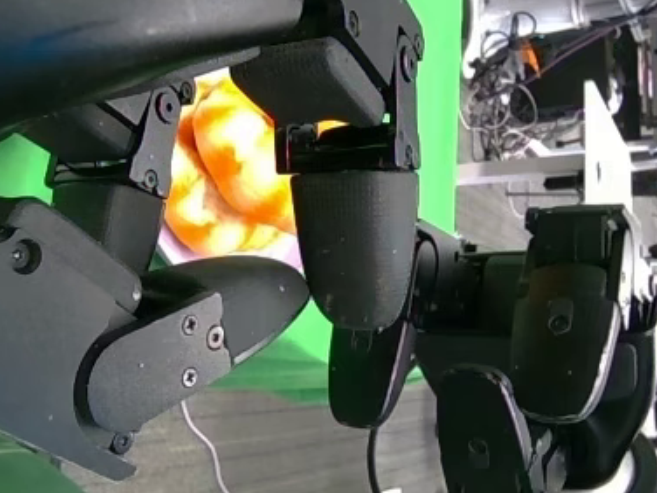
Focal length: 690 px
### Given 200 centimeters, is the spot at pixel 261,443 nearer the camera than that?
yes

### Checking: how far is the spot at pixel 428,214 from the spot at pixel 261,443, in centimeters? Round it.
98 centimeters

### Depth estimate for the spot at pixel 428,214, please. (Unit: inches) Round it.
28 inches

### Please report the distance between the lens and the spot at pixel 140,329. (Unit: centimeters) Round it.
10 centimeters

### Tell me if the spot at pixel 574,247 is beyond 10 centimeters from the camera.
yes

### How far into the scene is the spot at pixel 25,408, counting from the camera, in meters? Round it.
0.09 meters

